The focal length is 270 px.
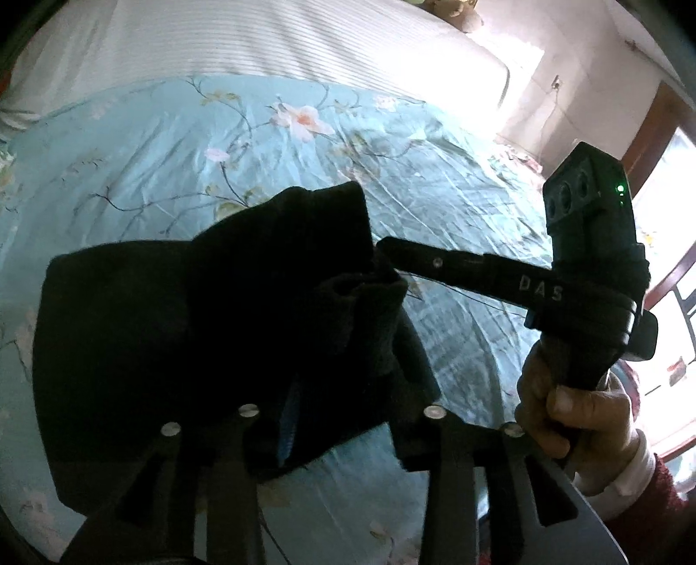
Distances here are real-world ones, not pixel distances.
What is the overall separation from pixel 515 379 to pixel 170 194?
1.365 ft

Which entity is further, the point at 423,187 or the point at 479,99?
the point at 479,99

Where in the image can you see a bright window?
[670, 243]

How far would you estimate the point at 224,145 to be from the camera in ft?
0.99

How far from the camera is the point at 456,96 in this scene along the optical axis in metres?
0.60

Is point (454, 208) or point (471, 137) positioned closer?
point (454, 208)

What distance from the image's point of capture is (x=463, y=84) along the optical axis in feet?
1.88

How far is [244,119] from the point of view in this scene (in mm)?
340

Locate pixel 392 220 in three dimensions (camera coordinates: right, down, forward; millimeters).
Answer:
(59, -87, 318)

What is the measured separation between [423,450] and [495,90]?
3.453 feet

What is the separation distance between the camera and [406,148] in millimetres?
446

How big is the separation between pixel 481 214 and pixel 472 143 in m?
0.36

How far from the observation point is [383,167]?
385mm

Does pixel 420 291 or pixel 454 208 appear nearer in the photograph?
pixel 420 291

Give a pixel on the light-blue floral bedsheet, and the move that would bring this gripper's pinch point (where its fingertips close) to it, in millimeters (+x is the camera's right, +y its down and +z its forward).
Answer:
[173, 152], offset (-227, -219, 136)

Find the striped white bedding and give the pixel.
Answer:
(283, 39)

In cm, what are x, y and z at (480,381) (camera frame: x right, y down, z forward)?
(12.6, 8.4, 21.4)

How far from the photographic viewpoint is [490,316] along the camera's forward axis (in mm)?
259

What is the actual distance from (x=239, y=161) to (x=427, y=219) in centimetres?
25.9

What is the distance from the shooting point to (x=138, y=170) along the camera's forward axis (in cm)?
23.5

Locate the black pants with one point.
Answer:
(182, 339)
